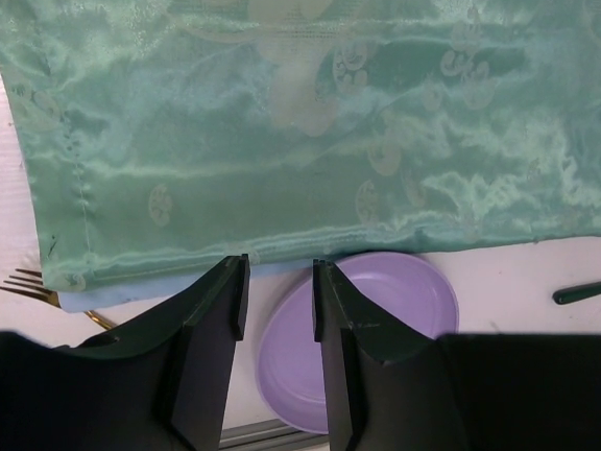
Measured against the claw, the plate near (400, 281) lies right.
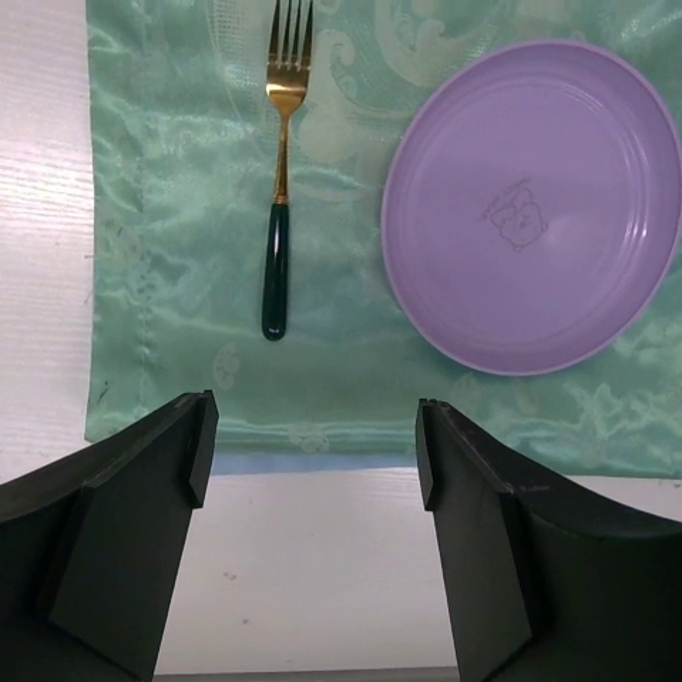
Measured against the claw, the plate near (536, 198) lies right.
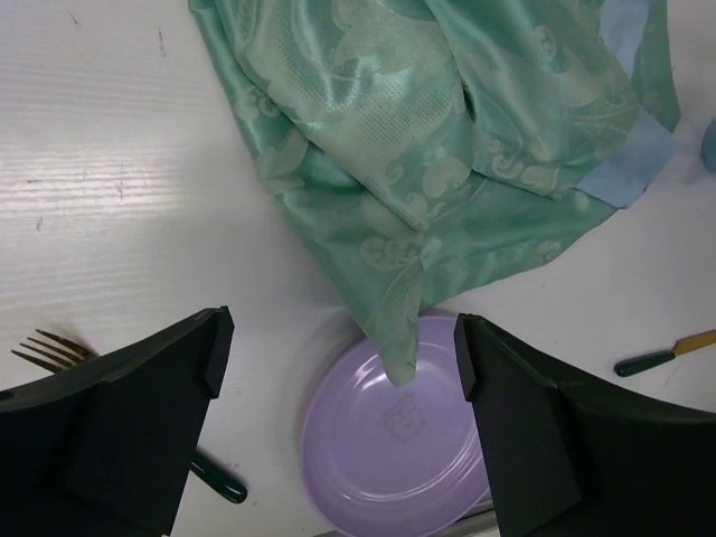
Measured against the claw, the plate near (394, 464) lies right.
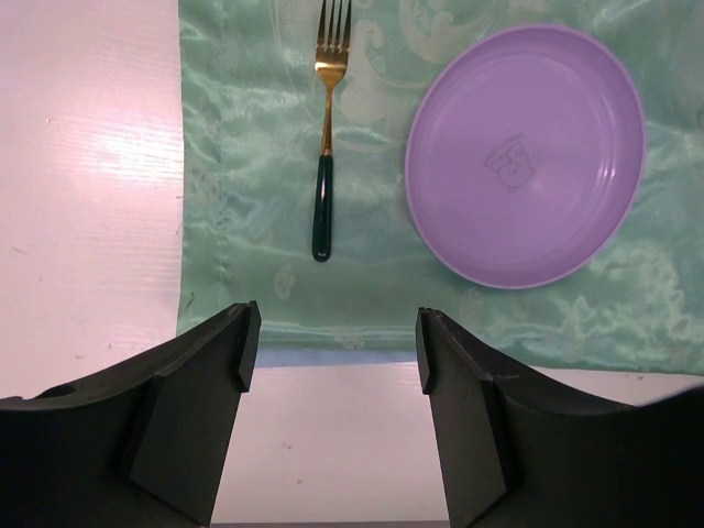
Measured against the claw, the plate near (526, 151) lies right.
